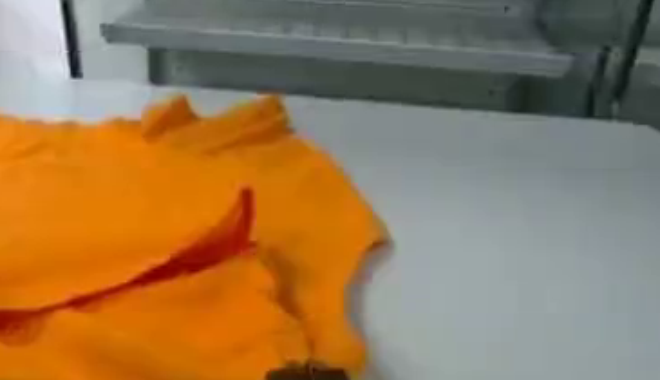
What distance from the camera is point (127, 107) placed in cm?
57.8

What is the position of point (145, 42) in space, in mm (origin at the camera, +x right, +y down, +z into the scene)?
(-365, -289, 1195)

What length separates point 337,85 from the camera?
1536 mm

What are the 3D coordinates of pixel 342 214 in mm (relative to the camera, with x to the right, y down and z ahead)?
(8, 17, 402)

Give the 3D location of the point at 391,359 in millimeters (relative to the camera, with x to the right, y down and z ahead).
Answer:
(29, 81, 284)

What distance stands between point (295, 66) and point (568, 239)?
119.2 centimetres

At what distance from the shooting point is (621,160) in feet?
1.77

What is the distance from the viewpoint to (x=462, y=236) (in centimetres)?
39.9

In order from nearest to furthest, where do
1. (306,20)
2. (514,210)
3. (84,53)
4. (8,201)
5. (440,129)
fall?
(8,201) < (514,210) < (440,129) < (84,53) < (306,20)

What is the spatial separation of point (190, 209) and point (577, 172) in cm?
32.0

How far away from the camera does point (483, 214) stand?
0.43m

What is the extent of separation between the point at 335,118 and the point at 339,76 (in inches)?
37.81

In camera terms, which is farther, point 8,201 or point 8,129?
point 8,129

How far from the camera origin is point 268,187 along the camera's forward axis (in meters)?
0.43

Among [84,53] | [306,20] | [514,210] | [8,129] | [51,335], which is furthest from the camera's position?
[306,20]

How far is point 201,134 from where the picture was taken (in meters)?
0.51

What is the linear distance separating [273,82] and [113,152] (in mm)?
1105

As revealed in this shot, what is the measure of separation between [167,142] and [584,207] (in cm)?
33.1

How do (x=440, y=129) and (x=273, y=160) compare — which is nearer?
(x=273, y=160)

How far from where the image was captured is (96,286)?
30.3 centimetres

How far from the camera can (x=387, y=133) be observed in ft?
1.85

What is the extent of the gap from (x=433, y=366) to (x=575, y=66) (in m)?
1.02

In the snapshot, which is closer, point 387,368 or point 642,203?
point 387,368
